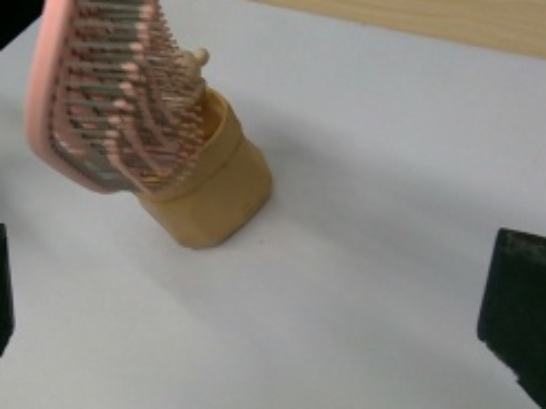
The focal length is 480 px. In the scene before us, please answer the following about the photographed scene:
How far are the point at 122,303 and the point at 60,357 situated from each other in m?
0.051

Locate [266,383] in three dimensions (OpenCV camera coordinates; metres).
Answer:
(-0.004, 0.094, 0.255)

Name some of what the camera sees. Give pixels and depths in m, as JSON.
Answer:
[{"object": "small tan pouch-shaped holder", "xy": [211, 182], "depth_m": 0.269}, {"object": "pink hairbrush", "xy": [98, 71], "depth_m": 0.144}]

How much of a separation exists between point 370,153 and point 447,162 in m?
0.046

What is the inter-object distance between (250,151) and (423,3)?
242 mm

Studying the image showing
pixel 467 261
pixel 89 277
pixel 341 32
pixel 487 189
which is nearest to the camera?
pixel 467 261

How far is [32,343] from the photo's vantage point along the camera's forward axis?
30.0 centimetres

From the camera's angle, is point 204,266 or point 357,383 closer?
point 357,383

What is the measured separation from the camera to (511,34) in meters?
0.387

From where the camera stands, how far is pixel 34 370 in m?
0.289

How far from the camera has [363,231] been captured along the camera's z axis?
0.295 m

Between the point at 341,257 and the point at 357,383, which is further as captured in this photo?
the point at 341,257

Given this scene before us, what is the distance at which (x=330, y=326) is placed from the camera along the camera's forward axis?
0.870 feet

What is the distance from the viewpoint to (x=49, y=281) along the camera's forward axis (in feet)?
1.070

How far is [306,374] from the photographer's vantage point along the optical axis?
253mm

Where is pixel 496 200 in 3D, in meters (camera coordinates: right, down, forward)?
(0.121, -0.003, 0.288)

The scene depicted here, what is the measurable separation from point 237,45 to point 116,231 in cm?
20.3

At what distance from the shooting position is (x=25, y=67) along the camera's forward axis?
0.508 m
